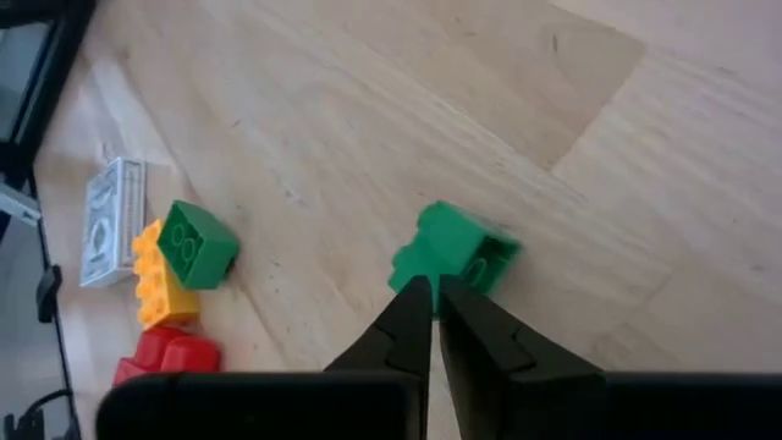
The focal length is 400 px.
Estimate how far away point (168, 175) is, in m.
0.29
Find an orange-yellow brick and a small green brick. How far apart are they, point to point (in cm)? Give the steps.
Orange-yellow brick: at (169, 301), depth ≈ 22.8 cm
Small green brick: at (197, 242), depth ≈ 21.4 cm
Gap in the image plane ≈ 4.2 cm
Depth gap = 22.8 - 21.4 = 1.4 cm
Total distance = √(gap in the image plane² + depth gap²) = √(4.2² + 1.4²) = 4.4 cm
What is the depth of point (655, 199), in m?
0.11
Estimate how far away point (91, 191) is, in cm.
32.7
